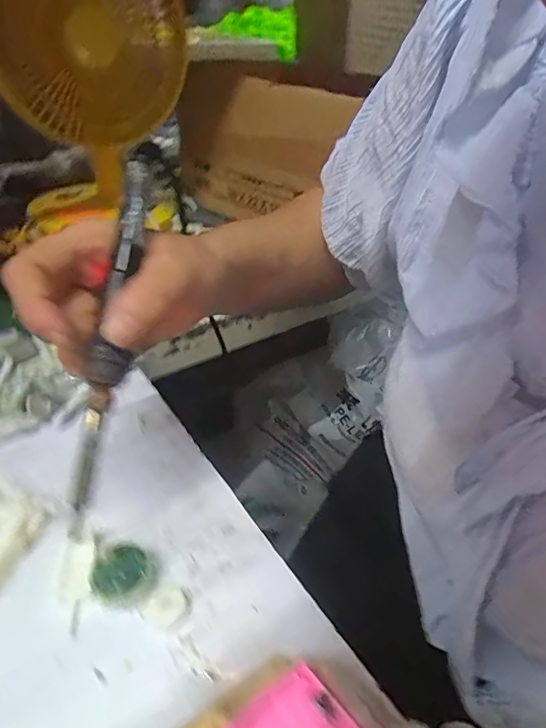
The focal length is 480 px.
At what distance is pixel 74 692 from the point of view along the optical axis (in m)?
0.24

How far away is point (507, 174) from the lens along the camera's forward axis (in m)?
0.18

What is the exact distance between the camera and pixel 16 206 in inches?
25.98

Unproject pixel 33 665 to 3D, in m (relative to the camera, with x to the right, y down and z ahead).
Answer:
(-0.122, 0.153, 0.245)

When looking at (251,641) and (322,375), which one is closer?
(251,641)

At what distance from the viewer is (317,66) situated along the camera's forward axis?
3.620ft

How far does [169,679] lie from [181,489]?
4.51 inches

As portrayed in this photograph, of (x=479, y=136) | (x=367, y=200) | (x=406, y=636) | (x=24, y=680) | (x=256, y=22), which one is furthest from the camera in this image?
(x=256, y=22)

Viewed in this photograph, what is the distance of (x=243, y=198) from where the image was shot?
66.7cm

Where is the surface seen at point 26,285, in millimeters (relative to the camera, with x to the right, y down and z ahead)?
(-108, -34, 210)

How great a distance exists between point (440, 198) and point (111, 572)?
26.4 cm

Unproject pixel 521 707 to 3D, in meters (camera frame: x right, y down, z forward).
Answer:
(0.136, 0.187, 0.262)

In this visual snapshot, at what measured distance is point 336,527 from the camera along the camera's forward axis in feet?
1.54

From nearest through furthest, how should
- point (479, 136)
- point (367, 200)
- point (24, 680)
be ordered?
point (479, 136) < point (24, 680) < point (367, 200)

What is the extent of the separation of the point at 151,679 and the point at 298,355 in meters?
0.71

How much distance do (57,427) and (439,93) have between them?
1.093 feet

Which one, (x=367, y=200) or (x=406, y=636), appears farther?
(x=406, y=636)

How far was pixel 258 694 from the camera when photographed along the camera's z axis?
0.674 ft

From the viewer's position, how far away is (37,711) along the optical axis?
229 millimetres

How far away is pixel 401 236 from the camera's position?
25.9 cm

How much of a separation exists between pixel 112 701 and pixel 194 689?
0.04 m

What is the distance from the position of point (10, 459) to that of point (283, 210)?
0.919 ft

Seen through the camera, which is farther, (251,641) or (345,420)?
(345,420)
